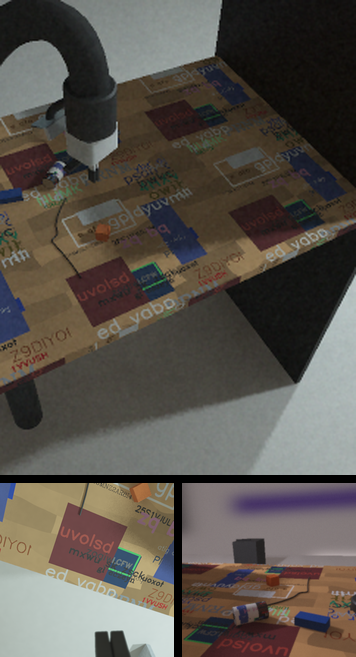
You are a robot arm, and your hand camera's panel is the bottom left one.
nearer of the block at [140, 492] and point [7, 655]:
The block at [140, 492]
nearer of point [111, 563] and point [104, 603]:
Point [111, 563]
nearer of point [41, 609] and point [149, 555]:
Point [149, 555]
distance camera to point [75, 524]:
35.1 cm
line length point [41, 609] to the block at [140, 492]:
131.0 cm
point [75, 524] → point [111, 563] length:
11.0 cm
point [39, 564] depth from viewpoint:
37.9 cm
Euclidean point [7, 655]–point [104, 603]:
99.2 cm
